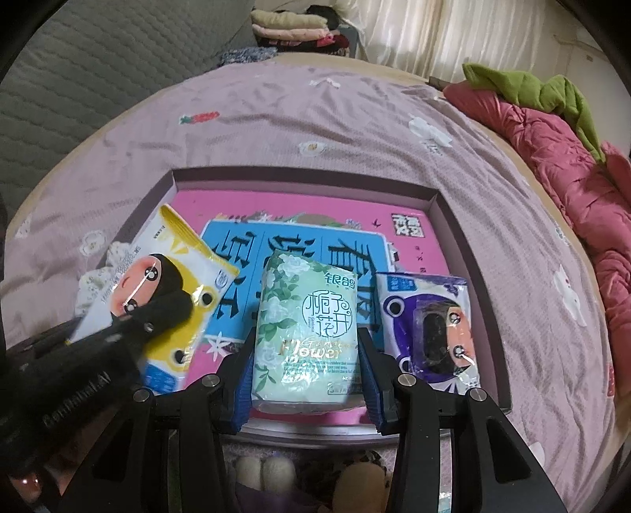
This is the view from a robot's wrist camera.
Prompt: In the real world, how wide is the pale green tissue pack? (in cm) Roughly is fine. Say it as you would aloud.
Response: Four centimetres.

